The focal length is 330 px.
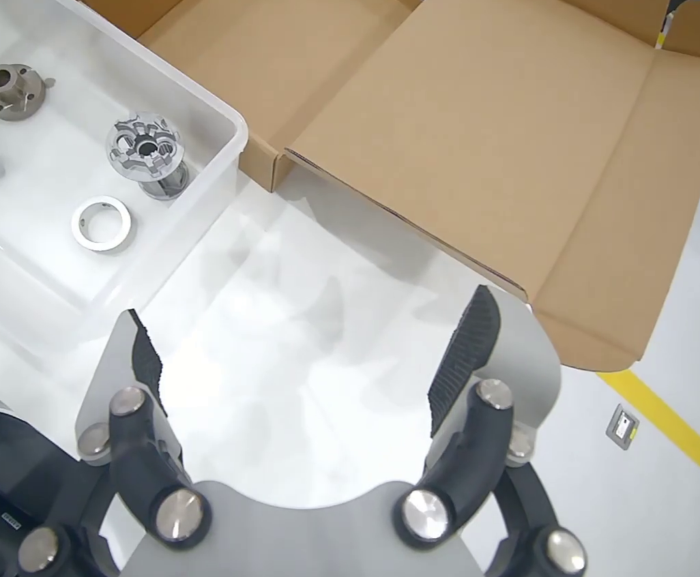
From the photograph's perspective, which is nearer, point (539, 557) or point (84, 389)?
point (539, 557)

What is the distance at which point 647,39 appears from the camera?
265mm

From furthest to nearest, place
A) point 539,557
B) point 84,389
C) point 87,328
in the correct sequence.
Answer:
point 84,389
point 87,328
point 539,557

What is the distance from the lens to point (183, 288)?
270 mm

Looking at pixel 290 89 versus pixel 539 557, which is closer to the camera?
pixel 539 557

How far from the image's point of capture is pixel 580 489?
1.216 feet

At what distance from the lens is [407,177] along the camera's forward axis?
0.231m

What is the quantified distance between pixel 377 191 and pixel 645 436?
44.3 centimetres

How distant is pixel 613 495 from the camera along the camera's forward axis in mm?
378

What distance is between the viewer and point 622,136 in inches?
9.54

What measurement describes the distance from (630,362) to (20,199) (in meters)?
0.470

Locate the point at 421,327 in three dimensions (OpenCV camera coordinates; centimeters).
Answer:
(6.8, 3.9, 31.2)

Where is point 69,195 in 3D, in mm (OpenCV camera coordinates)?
(-248, -80, 264)

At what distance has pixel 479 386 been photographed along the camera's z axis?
0.079 meters

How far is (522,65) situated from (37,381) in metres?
0.472

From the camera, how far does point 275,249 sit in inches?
11.38

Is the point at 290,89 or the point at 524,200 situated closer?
the point at 524,200

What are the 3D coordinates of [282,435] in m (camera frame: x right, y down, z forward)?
(-0.055, 0.126, 0.277)

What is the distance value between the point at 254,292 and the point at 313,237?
71 millimetres

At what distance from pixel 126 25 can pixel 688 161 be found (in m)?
0.470

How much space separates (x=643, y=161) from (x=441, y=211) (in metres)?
0.150

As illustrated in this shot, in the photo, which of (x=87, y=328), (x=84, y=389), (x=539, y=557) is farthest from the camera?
(x=84, y=389)

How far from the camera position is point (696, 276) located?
445 mm
